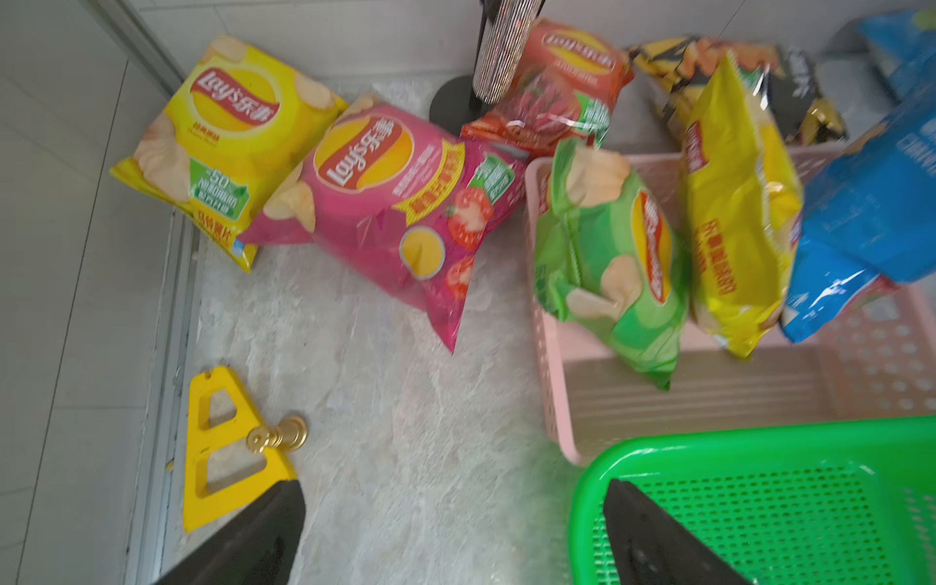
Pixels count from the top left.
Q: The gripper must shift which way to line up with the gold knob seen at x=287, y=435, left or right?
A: left
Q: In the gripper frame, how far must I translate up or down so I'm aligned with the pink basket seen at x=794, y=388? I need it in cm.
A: down 14.2 cm
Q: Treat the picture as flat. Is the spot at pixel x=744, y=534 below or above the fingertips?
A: below
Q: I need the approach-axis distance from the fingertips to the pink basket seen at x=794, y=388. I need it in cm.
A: 20.4 cm
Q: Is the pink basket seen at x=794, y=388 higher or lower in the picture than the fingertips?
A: higher
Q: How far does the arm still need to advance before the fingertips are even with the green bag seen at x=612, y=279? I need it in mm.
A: 137 mm
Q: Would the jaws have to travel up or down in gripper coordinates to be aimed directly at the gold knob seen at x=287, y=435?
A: down
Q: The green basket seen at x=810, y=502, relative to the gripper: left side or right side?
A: right
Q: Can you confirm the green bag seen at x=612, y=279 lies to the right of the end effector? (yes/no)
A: yes
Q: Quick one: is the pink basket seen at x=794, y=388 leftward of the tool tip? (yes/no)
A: no
